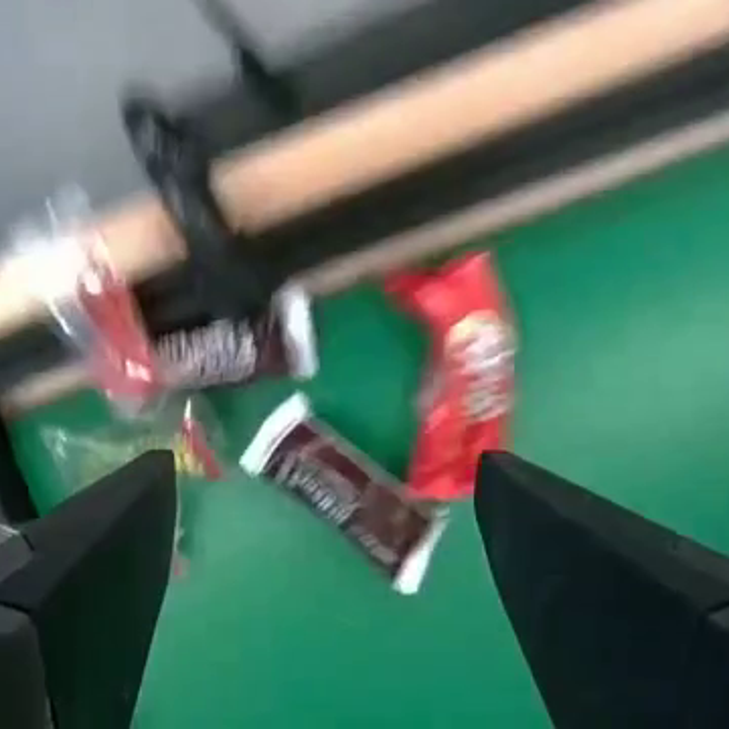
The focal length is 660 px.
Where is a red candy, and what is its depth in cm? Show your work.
Pixel: (454, 296)
Edge pixels: (446, 265), (471, 490)
Size in pixels = sqrt((471 - 446)^2 + (490 - 265)^2) = 226 px
Physical size ≈ 7.4 cm
Depth = focal length * physical size / size in pixels = 660 * 7.4 / 226 = 21.6 cm
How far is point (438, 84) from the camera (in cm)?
21.3
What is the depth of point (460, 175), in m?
0.209
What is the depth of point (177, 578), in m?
0.246
